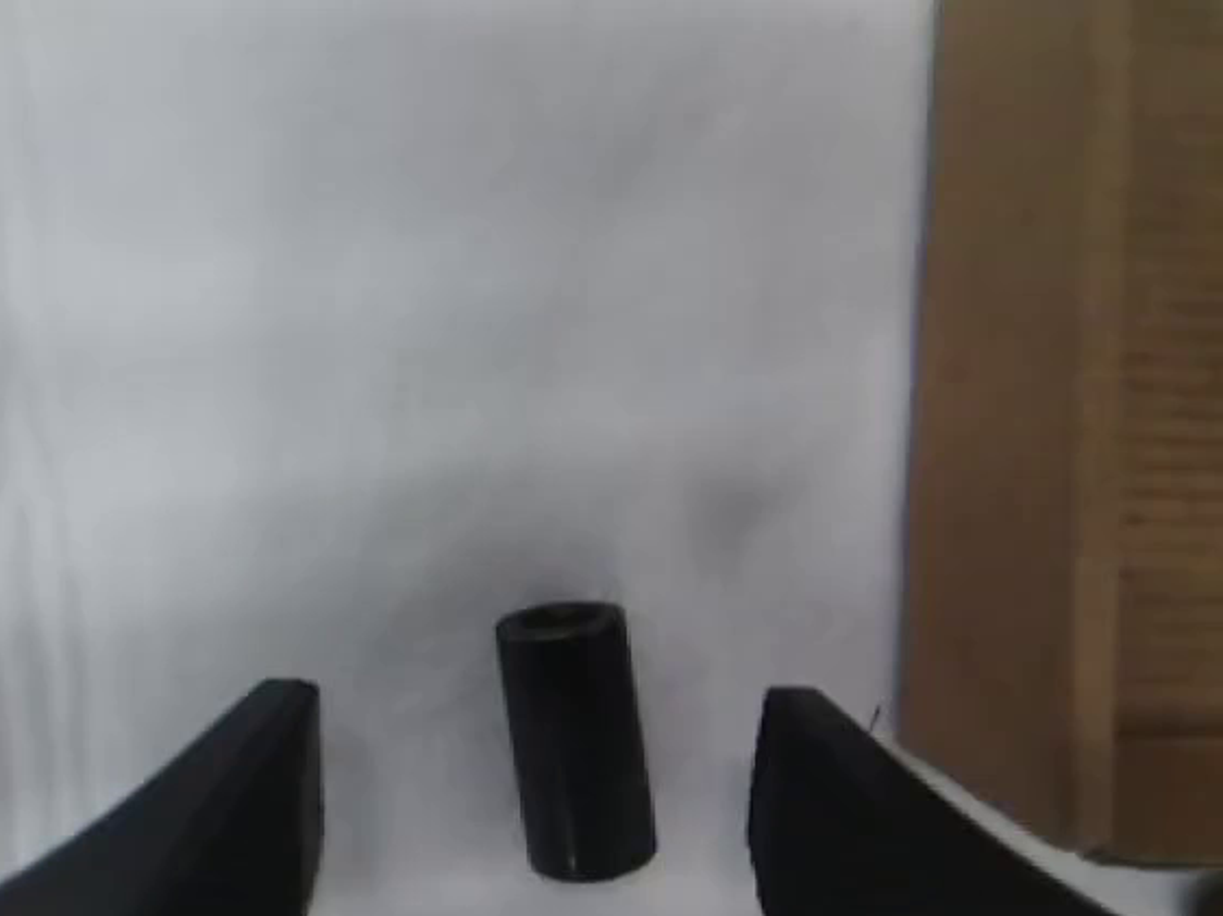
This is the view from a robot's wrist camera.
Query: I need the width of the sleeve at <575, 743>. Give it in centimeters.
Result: 1.9 cm
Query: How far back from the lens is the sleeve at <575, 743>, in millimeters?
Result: 147 mm
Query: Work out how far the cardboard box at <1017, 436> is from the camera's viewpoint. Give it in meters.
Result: 0.135 m
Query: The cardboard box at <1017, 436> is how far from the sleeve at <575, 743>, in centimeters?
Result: 7.0 cm
